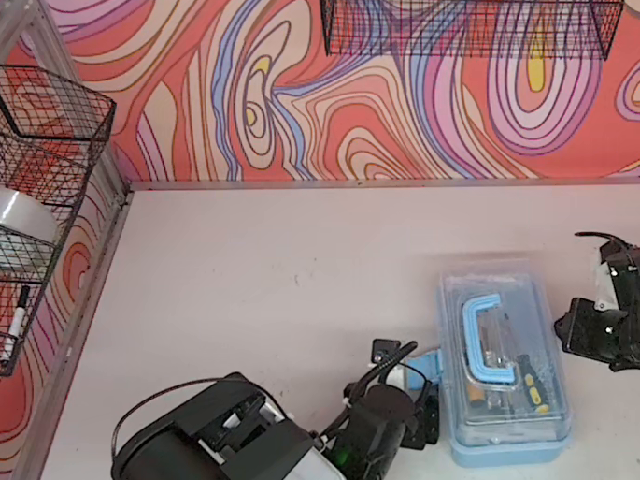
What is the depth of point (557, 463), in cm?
90.8
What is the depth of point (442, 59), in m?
1.11
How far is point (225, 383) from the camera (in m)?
0.56
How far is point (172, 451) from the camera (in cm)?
50.9
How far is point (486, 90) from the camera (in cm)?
114.5
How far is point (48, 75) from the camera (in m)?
0.84
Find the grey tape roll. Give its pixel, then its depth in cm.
(9, 226), 73.0 cm
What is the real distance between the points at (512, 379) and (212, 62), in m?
0.68
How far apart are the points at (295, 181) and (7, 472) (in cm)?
64.1
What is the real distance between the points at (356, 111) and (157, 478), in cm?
78.5
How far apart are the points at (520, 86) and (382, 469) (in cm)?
66.8
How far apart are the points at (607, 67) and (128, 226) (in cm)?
85.7
